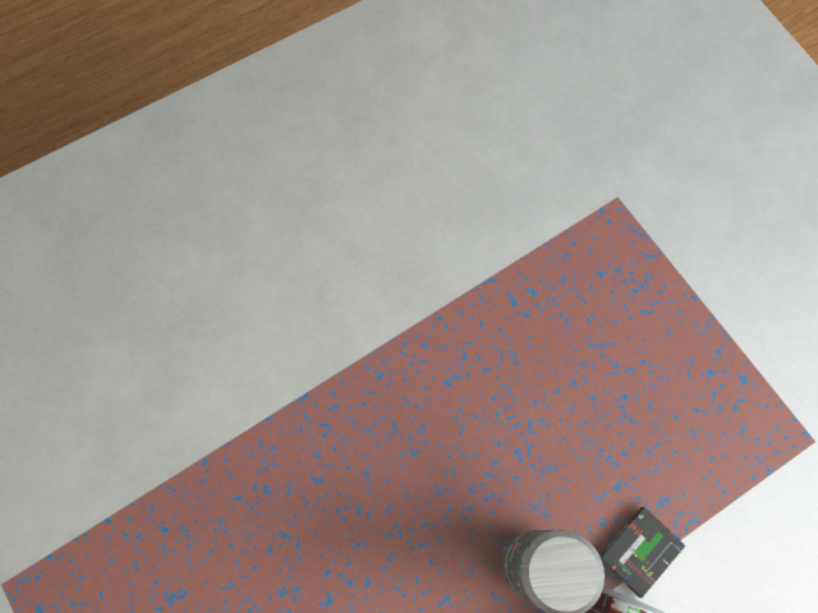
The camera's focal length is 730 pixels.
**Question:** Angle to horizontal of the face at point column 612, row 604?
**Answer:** 39°

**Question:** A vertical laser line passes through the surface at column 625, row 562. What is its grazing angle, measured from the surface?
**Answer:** 90°

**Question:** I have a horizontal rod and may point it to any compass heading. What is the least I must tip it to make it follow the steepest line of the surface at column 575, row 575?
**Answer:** 0°

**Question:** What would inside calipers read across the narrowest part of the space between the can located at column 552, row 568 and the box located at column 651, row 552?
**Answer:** 26 millimeters

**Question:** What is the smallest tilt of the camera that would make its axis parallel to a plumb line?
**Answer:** 17°

